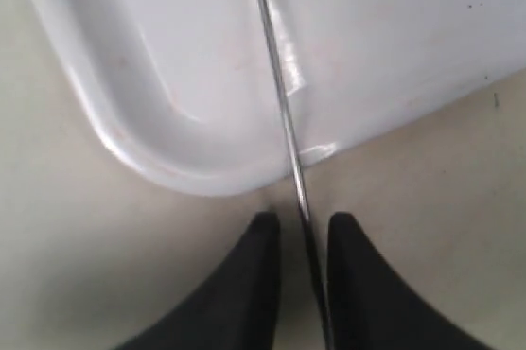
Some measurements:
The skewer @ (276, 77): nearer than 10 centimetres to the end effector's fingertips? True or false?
True.
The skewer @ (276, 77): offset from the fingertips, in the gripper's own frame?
Left 0.8 centimetres, then up 3.8 centimetres, then forward 2.3 centimetres.
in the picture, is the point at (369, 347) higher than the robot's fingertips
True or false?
False.
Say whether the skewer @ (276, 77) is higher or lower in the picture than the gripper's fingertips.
Higher.
